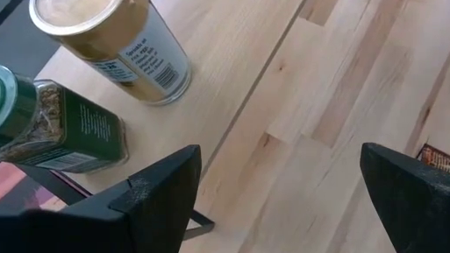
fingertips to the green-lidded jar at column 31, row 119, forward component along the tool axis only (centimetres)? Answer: The green-lidded jar at column 31, row 119 is 4.2 centimetres ahead.
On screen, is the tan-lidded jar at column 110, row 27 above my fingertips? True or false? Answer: True.
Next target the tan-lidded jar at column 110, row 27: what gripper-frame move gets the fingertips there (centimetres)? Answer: Looks like 8.6 centimetres left, 4.5 centimetres up and 5.9 centimetres forward.
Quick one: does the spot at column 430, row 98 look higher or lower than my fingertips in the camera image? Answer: The spot at column 430, row 98 is higher in the camera image.
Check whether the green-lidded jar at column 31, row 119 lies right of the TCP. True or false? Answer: False
